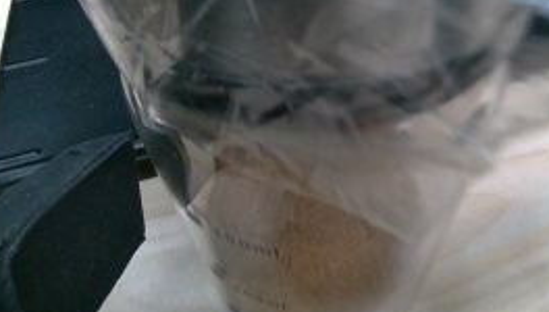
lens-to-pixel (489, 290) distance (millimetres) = 137
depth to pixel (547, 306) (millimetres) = 133
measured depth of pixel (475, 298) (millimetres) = 136
